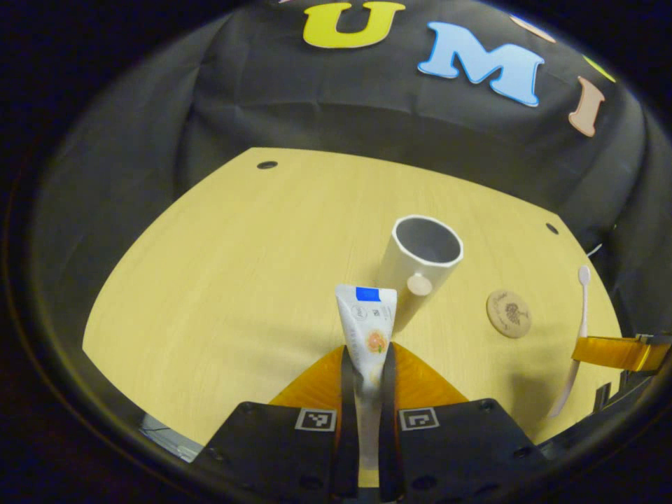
- Looking at this photo, would you say the spot at pixel (189, 204) is nearer to the camera than the spot at pixel (220, 260)?
= No.
- I'd like the distance from the camera to the spot at pixel (253, 302). Give it in cm. Round it.
= 28
- Guess how far the spot at pixel (234, 164) is from the lens. Give it in cm. Round it.
= 60
- Report the depth value at the spot at pixel (272, 371). Give it in cm. Round it.
= 21
- Checking: how far is the spot at pixel (228, 357) from my camera right now, in cm? Round it.
= 22
- What depth would a depth sensor at the camera report for the spot at pixel (221, 229), in cm? Round it.
= 38
- what's the real distance the spot at pixel (228, 357) to the spot at pixel (253, 302)
Give it in cm. Round it.
= 9
